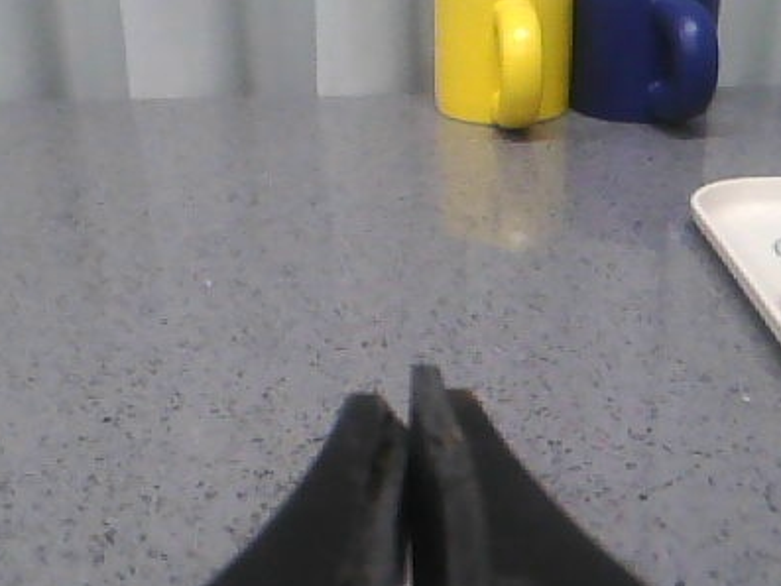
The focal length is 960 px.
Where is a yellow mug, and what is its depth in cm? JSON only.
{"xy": [502, 24], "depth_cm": 55.4}
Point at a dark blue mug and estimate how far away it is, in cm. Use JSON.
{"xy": [646, 24], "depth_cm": 56.7}
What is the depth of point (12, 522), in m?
0.256
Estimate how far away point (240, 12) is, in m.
0.686
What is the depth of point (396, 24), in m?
0.672
